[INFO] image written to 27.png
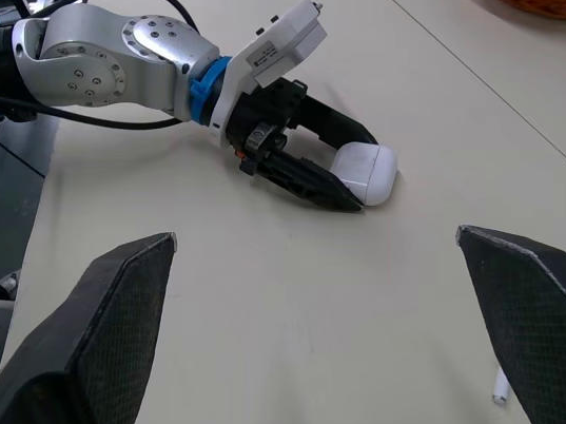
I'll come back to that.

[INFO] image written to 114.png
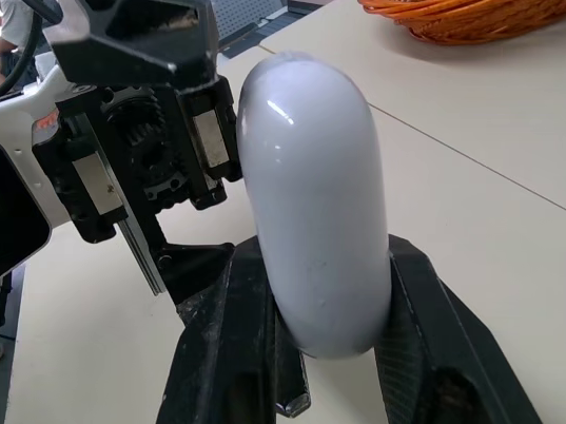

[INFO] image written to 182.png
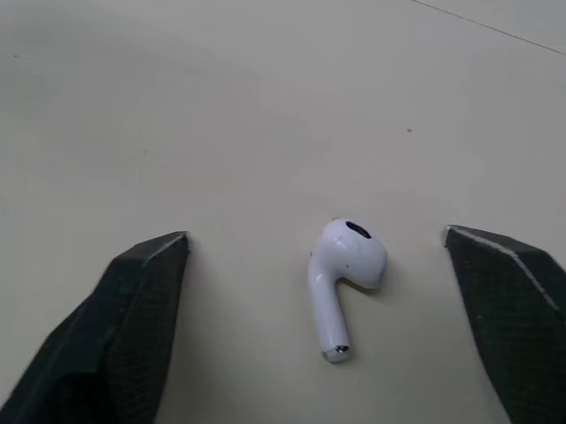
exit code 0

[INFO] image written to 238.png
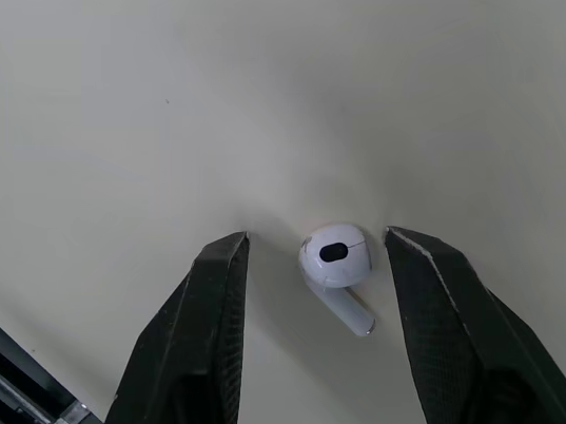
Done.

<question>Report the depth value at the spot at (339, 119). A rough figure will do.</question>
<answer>10 centimeters</answer>
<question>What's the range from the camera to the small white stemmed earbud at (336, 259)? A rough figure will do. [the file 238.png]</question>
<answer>10 centimeters</answer>
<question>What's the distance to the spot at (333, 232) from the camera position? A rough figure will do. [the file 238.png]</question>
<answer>10 centimeters</answer>
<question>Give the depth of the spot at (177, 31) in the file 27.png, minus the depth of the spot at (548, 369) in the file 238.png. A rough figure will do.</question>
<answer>24 centimeters</answer>
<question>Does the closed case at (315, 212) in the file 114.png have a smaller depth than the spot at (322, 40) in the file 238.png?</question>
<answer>yes</answer>
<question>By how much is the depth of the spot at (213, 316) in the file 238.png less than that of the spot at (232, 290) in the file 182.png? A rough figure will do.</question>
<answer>3 centimeters</answer>
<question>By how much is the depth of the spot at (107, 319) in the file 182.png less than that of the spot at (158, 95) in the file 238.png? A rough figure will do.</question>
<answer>4 centimeters</answer>
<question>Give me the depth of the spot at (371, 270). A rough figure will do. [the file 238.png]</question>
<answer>10 centimeters</answer>
